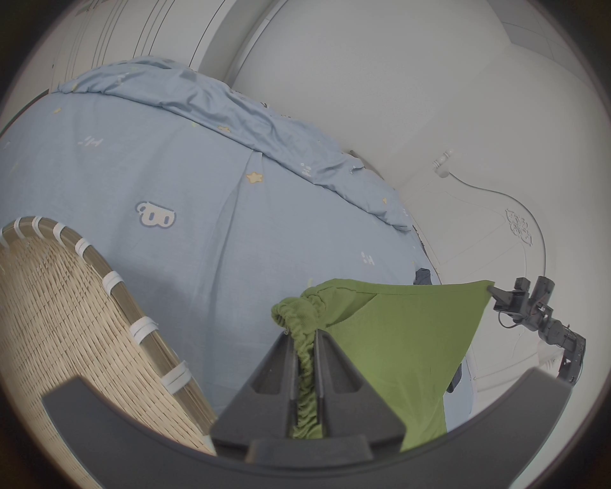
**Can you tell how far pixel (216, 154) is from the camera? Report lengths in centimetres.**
Approximately 26.7 cm.

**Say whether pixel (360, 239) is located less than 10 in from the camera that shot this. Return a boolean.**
false

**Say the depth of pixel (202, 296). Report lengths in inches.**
Estimated at 5.6 in.

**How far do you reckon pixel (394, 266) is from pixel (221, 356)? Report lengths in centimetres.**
That's roughly 47.7 cm.

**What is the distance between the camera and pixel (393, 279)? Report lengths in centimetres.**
It's about 40.6 cm away.

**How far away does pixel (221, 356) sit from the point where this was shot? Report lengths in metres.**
About 0.122 m from the camera.

